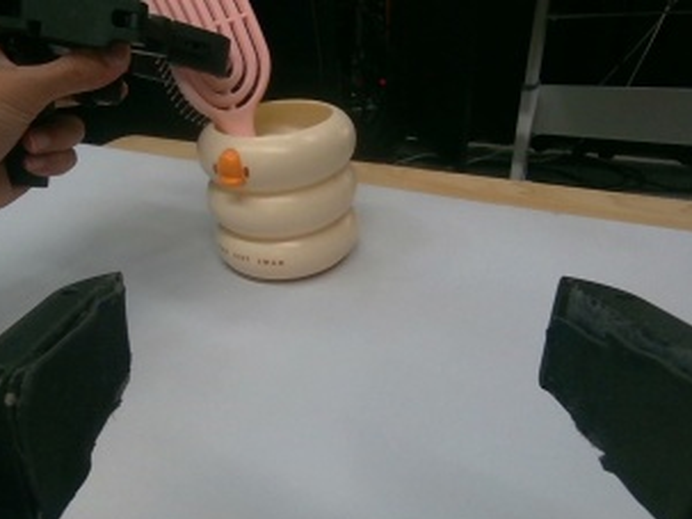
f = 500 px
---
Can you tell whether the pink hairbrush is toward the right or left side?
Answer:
left
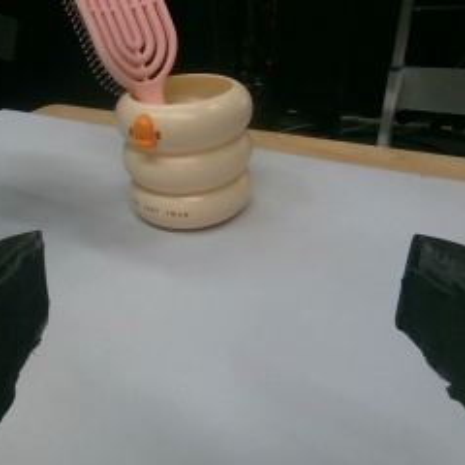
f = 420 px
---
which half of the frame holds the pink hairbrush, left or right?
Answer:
left
